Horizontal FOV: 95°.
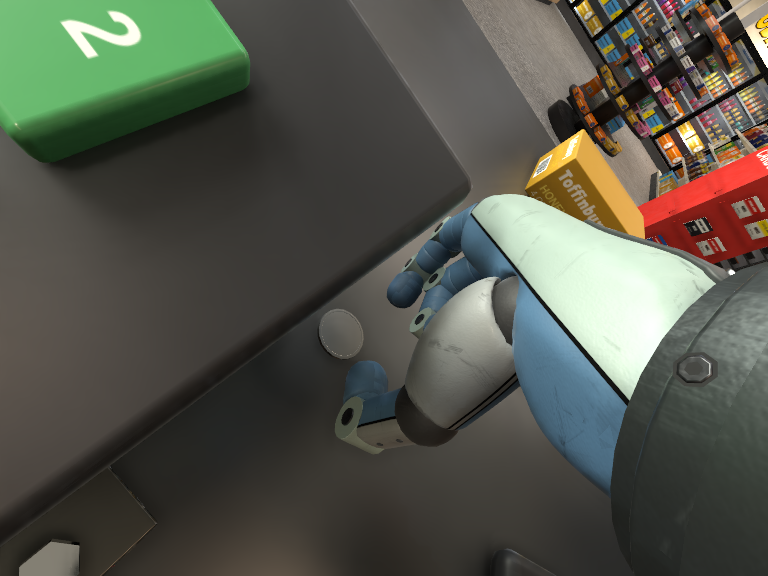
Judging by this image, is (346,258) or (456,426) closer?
(346,258)

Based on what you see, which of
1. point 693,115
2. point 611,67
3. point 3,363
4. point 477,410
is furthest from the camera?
point 693,115

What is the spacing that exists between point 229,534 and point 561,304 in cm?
12.3

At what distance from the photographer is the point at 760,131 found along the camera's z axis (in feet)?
17.500

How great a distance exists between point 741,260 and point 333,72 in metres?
4.078

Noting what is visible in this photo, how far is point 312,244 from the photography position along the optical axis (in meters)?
0.065

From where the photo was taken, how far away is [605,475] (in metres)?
0.052

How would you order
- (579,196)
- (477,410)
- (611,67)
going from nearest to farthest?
1. (477,410)
2. (579,196)
3. (611,67)

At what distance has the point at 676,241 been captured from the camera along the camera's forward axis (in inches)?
86.39

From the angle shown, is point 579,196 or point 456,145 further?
point 579,196

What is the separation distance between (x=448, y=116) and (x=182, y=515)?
1.103 ft

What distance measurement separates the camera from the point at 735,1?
245.09 inches

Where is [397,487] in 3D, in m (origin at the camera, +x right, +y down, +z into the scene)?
(0.006, 0.088, 0.156)

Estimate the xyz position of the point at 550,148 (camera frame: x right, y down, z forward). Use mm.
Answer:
(227, -190, 481)

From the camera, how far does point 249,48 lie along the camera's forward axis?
6.8cm

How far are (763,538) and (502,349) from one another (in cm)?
4.7

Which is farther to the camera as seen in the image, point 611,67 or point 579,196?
point 611,67

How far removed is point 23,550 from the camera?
0.281ft

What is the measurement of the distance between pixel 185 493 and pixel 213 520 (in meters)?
0.013

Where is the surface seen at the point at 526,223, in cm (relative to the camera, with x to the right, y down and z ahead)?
(3.4, -1.6, 8.5)

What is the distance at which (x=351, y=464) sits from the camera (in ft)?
0.482

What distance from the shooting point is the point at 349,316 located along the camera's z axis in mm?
172

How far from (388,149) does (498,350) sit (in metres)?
0.049
